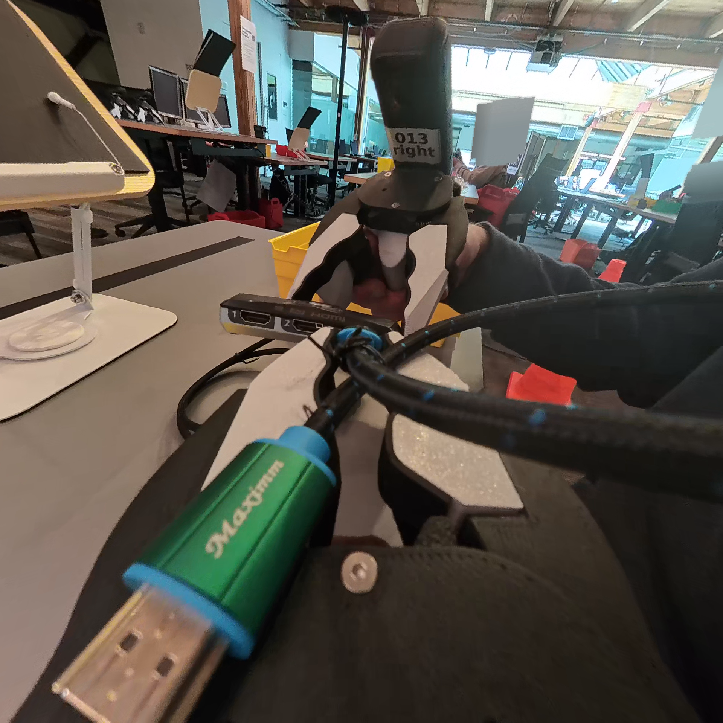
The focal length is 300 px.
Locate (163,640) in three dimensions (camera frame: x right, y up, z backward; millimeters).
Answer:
(-27, -39, -42)

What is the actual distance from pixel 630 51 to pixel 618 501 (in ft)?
25.90

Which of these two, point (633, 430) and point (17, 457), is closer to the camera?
point (633, 430)

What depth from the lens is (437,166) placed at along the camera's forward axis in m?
0.23

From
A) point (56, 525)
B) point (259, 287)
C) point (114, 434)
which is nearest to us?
point (56, 525)

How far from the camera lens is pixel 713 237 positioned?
1716 millimetres

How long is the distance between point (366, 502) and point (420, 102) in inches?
10.96

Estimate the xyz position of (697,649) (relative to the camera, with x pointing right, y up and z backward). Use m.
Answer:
(0.160, -0.138, -0.145)

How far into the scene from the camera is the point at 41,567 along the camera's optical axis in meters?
0.18

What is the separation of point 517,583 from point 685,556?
205 mm

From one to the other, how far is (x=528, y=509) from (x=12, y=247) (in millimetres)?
3484

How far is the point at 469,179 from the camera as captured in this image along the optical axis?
233.9 centimetres

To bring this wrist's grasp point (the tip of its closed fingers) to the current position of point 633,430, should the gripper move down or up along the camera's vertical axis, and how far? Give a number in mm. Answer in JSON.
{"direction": "down", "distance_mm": 19}

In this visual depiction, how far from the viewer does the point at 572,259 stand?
151.01 inches

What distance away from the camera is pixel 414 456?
72 millimetres

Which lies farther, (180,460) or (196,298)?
(196,298)

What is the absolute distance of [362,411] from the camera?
1.061 feet

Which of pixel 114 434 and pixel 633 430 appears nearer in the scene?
pixel 633 430

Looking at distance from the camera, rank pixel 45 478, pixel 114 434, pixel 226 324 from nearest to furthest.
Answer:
pixel 226 324
pixel 45 478
pixel 114 434

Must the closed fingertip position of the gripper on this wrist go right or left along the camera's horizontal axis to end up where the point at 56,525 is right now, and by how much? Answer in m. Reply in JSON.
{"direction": "left", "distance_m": 0.202}

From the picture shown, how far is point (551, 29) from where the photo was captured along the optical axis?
496.4 centimetres

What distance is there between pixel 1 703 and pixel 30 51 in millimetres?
538

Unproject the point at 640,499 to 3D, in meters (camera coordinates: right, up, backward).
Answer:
(0.187, -0.092, -0.203)

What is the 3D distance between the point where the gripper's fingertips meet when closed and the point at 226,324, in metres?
0.07

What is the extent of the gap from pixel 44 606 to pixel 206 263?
22.40 inches

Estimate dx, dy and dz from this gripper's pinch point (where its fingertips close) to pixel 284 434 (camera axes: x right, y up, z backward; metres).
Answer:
(-0.020, -0.029, 0.065)

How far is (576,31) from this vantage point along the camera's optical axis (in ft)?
15.74
